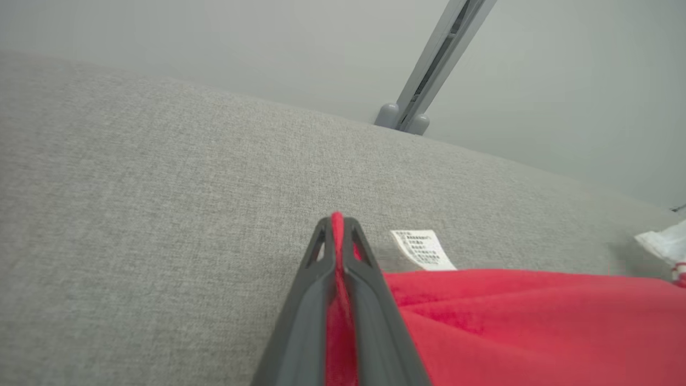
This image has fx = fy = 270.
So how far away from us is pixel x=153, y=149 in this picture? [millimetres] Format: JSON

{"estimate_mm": 157}

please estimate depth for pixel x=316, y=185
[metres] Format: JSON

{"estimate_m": 0.178}

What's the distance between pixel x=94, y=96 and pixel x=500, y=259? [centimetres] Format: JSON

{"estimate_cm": 29.8}

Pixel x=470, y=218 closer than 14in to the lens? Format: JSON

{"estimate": true}

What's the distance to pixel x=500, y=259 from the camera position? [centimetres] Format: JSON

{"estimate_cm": 17.9}

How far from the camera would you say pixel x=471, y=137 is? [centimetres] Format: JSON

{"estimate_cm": 64.1}

